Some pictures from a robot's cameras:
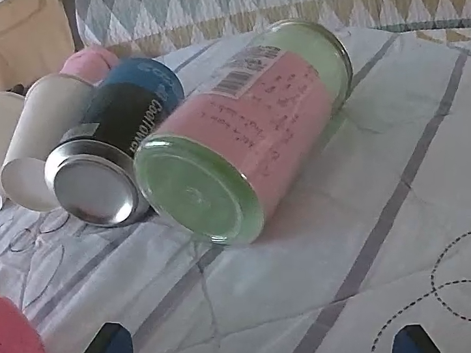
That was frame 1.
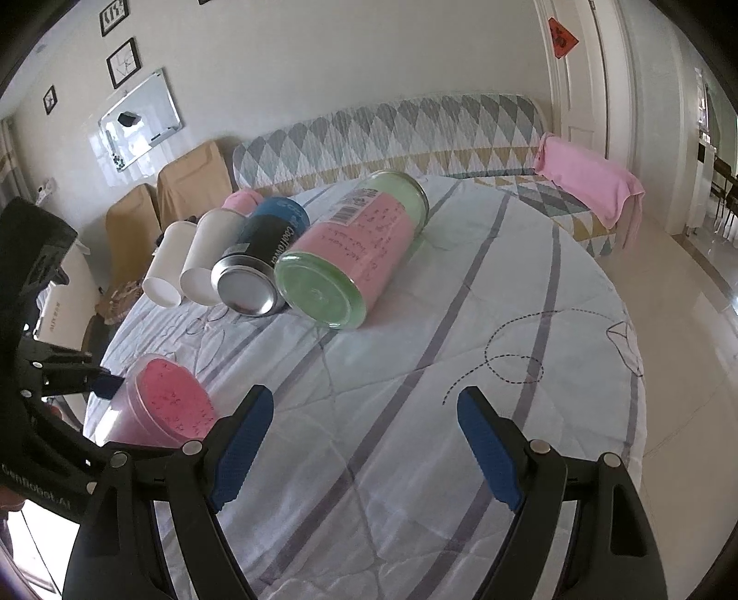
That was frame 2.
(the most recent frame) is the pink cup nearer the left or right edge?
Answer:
Left
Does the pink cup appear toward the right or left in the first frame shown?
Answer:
Left
